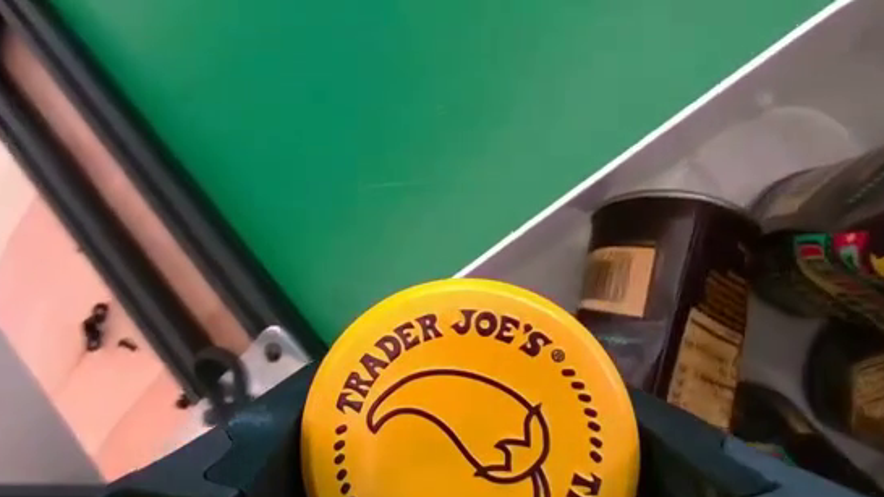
end effector to the black frame rail at pixel x=104, y=214 axial (millimetres):
179
the black frame rail at pixel x=104, y=214 L/R:
left
the yellow lid at pixel x=468, y=436 from gripper fingertips (millimetres):
40
